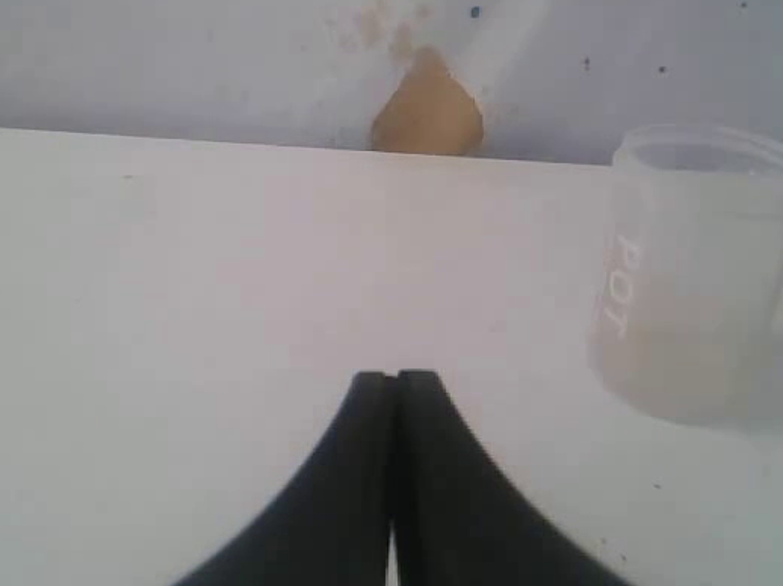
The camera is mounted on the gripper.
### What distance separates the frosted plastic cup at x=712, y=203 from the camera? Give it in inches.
13.1 in

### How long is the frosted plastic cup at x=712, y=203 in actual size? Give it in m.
0.160 m

